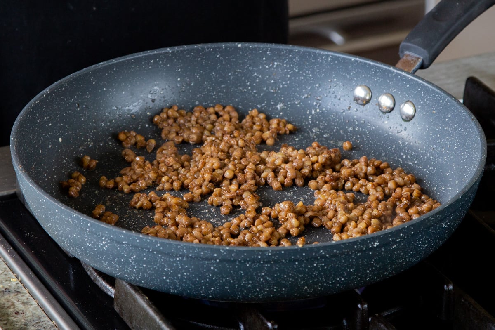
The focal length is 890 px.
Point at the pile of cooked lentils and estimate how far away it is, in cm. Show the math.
Location: (242, 178)
Edge pixels: (81, 163), (438, 202)
Apparent size = √((438 - 81)² + (202 - 163)²) = 359 px
Real size ≈ 23.1 cm
Distance from the camera = focal length × real size / apparent size = 890 × 23.1 / 359 = 57.3 cm
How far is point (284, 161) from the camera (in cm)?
59.0
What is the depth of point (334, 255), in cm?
42.9
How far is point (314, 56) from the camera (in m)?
0.63
